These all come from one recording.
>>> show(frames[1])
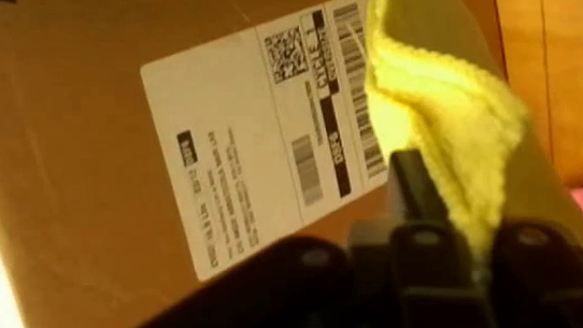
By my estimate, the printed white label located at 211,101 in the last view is 13.7 in from the camera.
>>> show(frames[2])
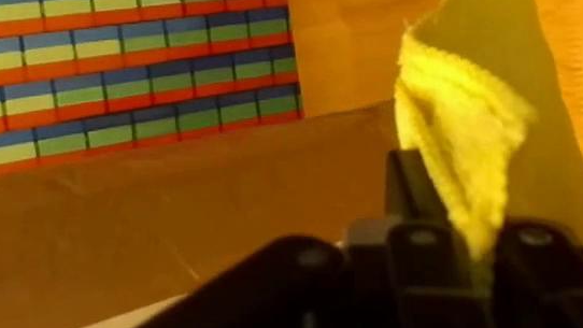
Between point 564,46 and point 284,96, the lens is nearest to point 564,46.
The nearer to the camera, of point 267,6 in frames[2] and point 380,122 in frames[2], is point 380,122 in frames[2].
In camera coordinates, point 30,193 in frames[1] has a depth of 12.1 in.
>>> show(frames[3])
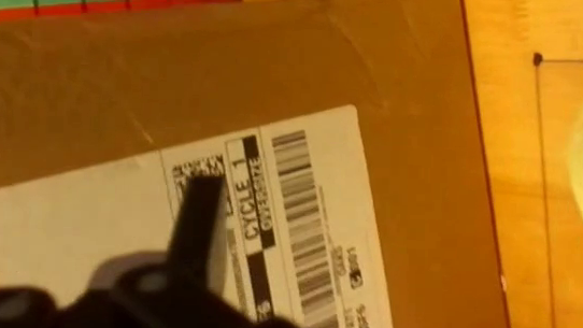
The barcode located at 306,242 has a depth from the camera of 12.0 in.
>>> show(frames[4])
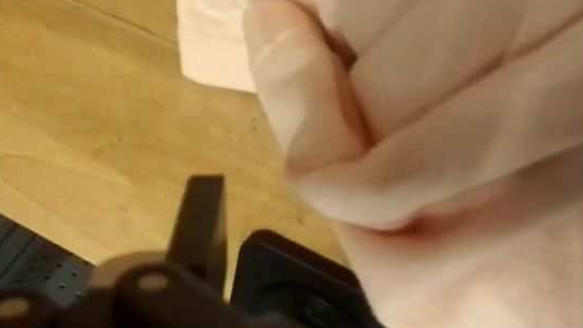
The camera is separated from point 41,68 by 13.3 in.
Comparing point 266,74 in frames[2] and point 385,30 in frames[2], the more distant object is point 266,74 in frames[2].
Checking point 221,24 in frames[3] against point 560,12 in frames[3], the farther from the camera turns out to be point 560,12 in frames[3].
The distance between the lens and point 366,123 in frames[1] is 16.0 in.
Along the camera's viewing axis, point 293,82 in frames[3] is 11.9 in out.
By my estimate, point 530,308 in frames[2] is 4.7 in from the camera.
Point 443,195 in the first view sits 5.8 in from the camera.
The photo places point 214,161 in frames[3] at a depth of 11.0 in.
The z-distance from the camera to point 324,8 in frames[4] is 7.4 in.
